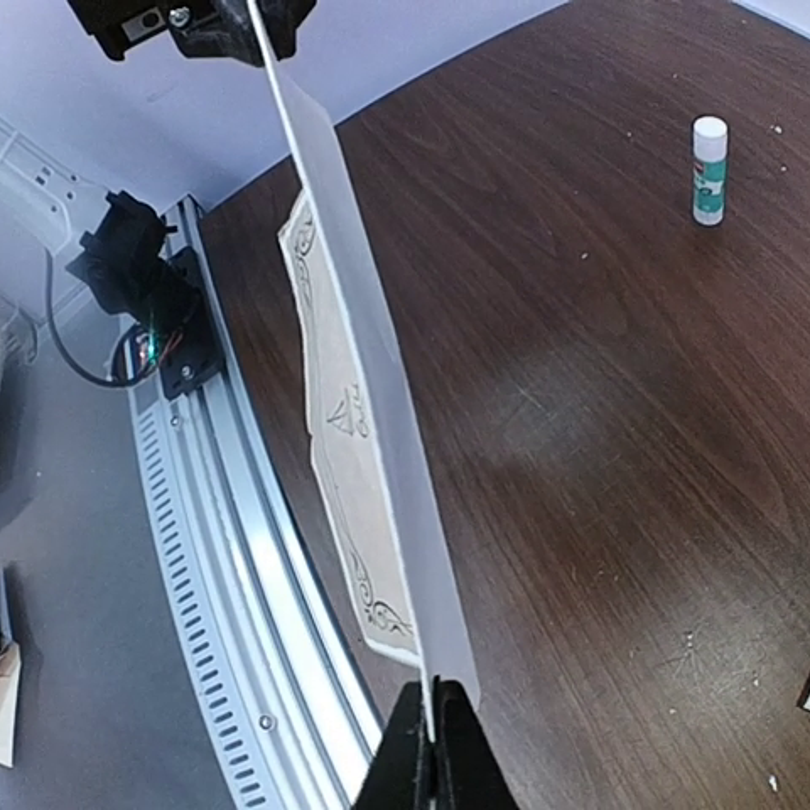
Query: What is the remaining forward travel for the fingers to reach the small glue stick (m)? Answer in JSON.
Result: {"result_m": 0.304}
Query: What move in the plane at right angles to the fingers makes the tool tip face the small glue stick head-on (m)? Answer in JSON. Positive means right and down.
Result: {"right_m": 0.189, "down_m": -0.124}
